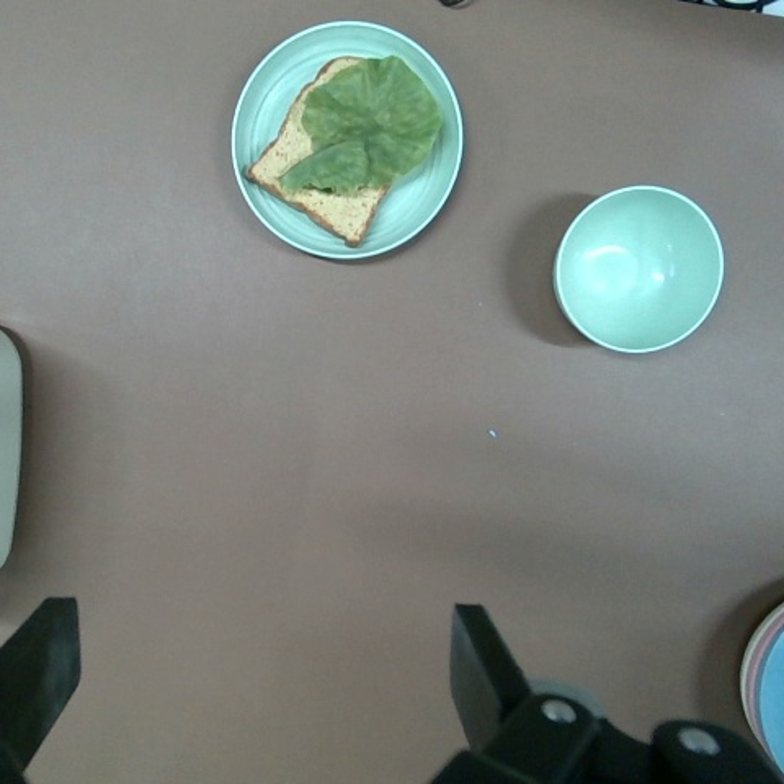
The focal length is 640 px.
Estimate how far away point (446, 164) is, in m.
0.552
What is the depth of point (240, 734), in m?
0.624
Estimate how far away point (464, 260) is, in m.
0.571
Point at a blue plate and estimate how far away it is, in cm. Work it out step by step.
Pixel: (294, 61)
Edge pixels: (232, 140), (461, 140)
Span in the image = 461 − 232 = 229 px
True span ≈ 19.9 cm
Distance = focal length × true span ÷ span in the image = 640 × 19.9 ÷ 229 = 55.6 cm
